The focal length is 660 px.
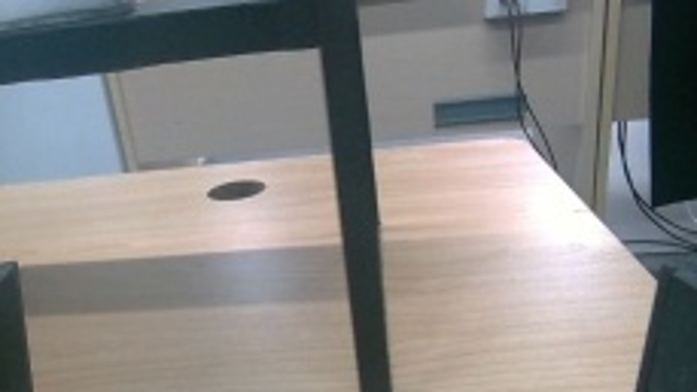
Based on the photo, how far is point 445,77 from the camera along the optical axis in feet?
5.336

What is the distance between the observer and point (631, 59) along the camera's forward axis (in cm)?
162.2

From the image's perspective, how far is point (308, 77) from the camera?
1629mm

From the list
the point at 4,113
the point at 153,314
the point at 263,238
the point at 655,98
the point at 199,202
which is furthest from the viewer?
the point at 4,113

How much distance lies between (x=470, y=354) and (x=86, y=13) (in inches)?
8.69

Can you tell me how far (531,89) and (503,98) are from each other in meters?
0.065

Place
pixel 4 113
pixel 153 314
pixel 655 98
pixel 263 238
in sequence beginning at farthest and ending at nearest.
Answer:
pixel 4 113 → pixel 655 98 → pixel 263 238 → pixel 153 314

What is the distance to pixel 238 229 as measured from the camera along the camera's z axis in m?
0.488

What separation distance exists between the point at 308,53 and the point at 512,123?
51.9 cm

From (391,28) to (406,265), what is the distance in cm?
126.5

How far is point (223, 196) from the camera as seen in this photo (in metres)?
0.571

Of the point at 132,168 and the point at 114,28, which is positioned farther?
the point at 132,168

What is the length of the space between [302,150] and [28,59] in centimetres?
145.7

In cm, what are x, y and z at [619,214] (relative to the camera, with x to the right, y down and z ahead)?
(68.6, 5.1, 178.2)

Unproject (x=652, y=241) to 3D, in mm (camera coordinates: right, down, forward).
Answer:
(769, 121, 1778)

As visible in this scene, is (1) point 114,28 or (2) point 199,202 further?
(2) point 199,202

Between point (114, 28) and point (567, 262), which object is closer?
point (114, 28)

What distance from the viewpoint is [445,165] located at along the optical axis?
1.935ft

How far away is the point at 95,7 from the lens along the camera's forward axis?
0.252 m

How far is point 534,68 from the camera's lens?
1.620 m

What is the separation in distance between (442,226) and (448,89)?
4.008 feet

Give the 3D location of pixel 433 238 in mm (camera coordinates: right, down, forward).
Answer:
(54, 28, 439)

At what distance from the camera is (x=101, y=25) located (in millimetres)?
229
